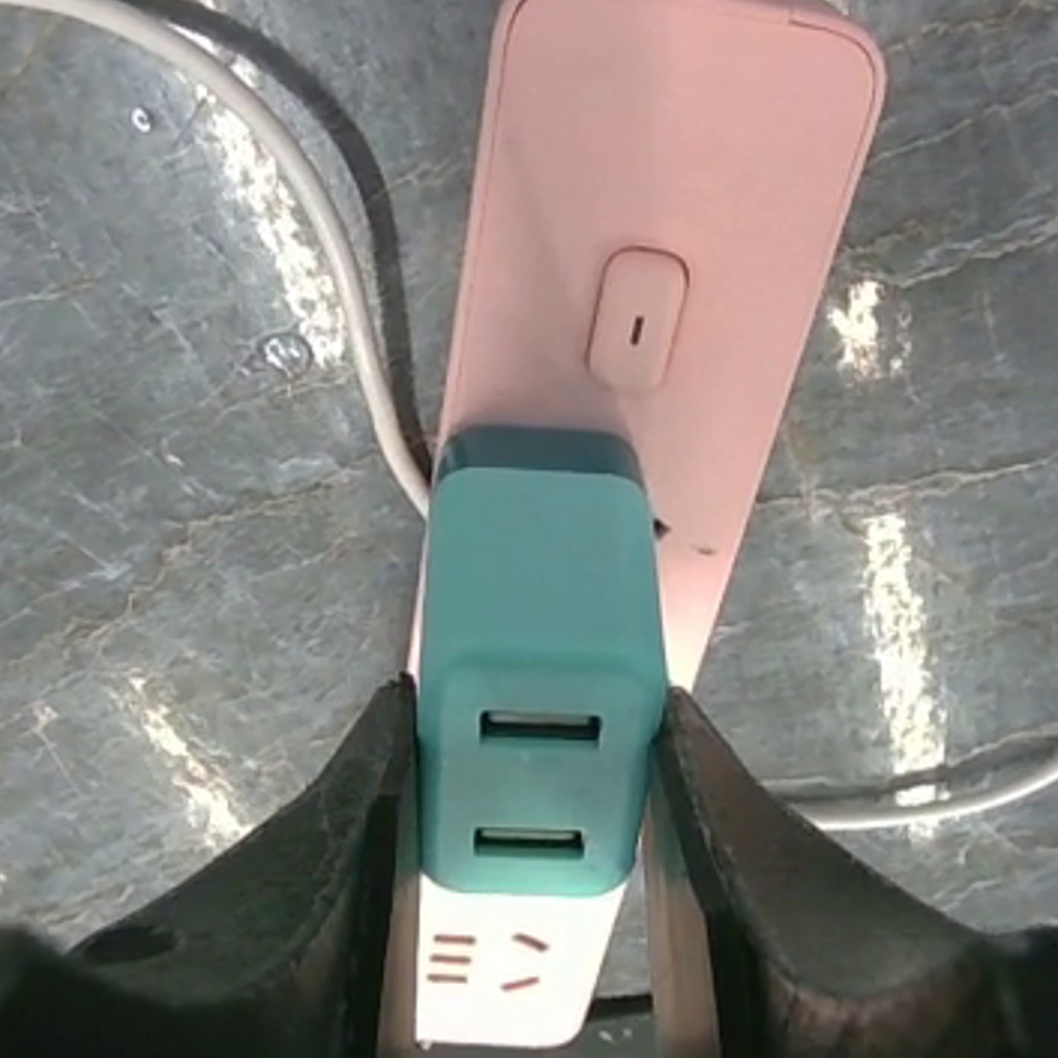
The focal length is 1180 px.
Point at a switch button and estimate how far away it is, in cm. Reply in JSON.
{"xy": [636, 316], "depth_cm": 13.9}
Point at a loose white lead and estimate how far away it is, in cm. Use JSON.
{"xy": [301, 172], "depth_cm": 15.7}
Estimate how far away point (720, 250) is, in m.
0.135
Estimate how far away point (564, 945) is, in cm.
21.4
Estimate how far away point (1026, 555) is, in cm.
20.4
